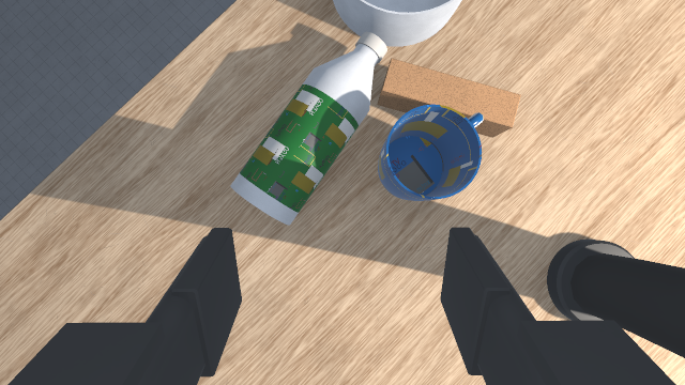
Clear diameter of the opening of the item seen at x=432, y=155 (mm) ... 73
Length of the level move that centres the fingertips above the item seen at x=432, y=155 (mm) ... 100
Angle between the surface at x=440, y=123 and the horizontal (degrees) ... 89
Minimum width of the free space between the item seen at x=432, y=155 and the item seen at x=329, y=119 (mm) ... 31
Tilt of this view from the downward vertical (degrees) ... 4
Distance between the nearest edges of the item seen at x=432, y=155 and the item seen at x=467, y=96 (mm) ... 4
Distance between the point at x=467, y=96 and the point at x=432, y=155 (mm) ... 69
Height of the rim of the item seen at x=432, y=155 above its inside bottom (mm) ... 94
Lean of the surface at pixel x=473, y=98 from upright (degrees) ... 90
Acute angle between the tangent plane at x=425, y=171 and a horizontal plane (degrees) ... 0
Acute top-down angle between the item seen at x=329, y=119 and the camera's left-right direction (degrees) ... 56
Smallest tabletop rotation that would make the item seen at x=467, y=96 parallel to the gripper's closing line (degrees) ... 16
